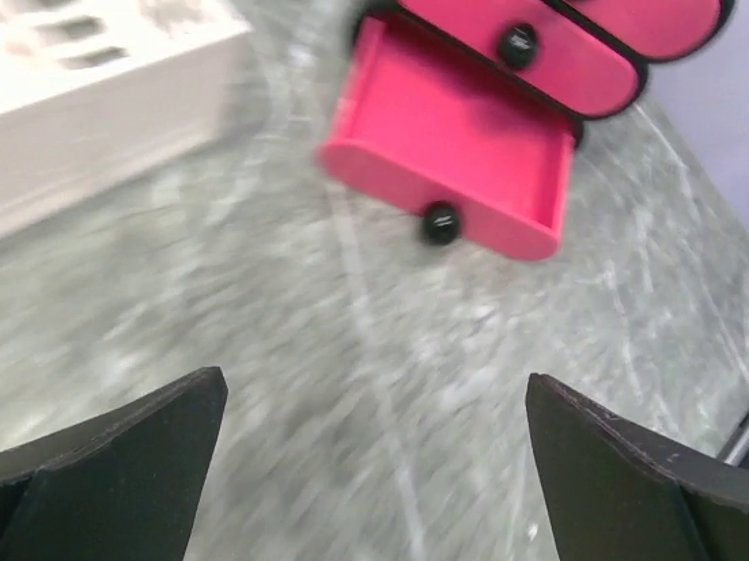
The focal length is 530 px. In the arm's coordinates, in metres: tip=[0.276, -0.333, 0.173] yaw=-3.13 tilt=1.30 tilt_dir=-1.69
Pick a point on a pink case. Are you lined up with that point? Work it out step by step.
Pink case: at (434, 127)
Going straight down, the gripper lands at: (256, 455)
Error right in the picture ≈ 0.100 m
Error up in the picture ≈ 0.244 m
Picture right, in the arm's axes = (cos(yaw), sin(yaw)) = (cos(-3.13), sin(-3.13)) = (-1.000, -0.012)
Picture up, in the arm's axes = (-sin(yaw), cos(yaw)) = (0.012, -1.000)
Move = error right · picture right + error up · picture up = 0.100 · (-1.000, -0.012) + 0.244 · (0.012, -1.000) = (-0.097, -0.245) m
New position = tip + move = (0.276, -0.333) + (-0.097, -0.245) = (0.179, -0.578) m
Distance to move = √((-0.097)² + (-0.245)²) = 0.264 m
Lined up (within 0.02 m)? 0.264 ≥ 0.02, so no
